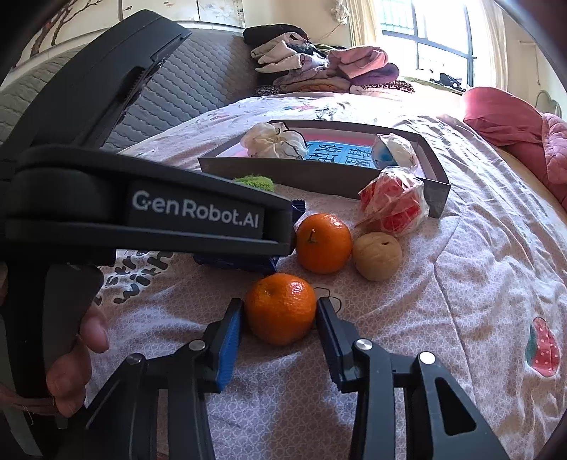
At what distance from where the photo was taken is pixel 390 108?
55.0 centimetres

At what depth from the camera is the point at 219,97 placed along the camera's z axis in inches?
36.19

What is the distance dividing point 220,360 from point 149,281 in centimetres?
12.0

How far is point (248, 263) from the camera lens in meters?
0.13

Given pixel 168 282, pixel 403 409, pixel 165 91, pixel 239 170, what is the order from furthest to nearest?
pixel 165 91, pixel 239 170, pixel 168 282, pixel 403 409

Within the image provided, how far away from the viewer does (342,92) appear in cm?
99.3

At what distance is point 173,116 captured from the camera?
719 millimetres

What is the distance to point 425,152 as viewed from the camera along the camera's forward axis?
0.852 ft

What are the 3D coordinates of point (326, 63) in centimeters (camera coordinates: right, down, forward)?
(29.3, -119.5, 101.3)

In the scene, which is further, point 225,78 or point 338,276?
point 225,78

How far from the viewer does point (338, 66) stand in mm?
912

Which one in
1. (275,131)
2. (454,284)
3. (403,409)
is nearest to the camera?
(403,409)

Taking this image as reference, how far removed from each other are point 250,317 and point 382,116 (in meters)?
0.62

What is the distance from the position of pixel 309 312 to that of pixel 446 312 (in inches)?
3.54

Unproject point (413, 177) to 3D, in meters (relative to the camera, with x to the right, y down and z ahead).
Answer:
(0.099, -0.053, 0.136)

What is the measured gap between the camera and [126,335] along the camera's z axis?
11.3cm

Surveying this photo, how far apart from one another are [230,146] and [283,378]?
32.6 cm

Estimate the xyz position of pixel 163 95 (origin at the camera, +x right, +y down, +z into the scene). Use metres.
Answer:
(-0.492, -0.636, 0.638)

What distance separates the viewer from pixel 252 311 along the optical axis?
0.346 feet

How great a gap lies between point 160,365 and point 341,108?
2.385ft

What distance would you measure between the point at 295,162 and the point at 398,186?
0.12m

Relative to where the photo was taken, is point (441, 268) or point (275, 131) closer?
point (441, 268)

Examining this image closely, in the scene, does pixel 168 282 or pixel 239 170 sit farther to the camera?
pixel 239 170
